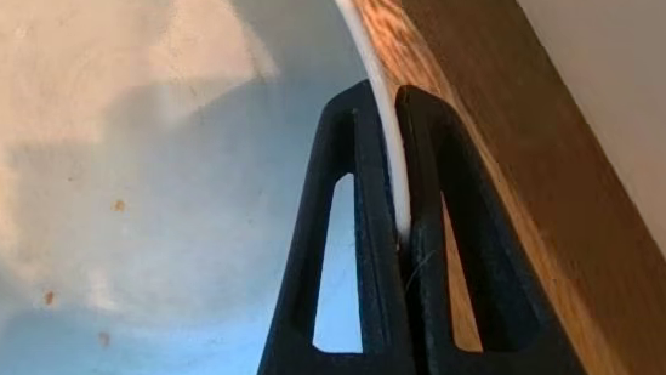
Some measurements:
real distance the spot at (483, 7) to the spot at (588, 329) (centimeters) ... 29.1
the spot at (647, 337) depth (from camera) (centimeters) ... 69.2
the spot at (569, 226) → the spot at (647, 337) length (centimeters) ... 13.2
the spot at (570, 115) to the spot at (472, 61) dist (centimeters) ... 9.4
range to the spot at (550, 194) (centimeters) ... 64.4
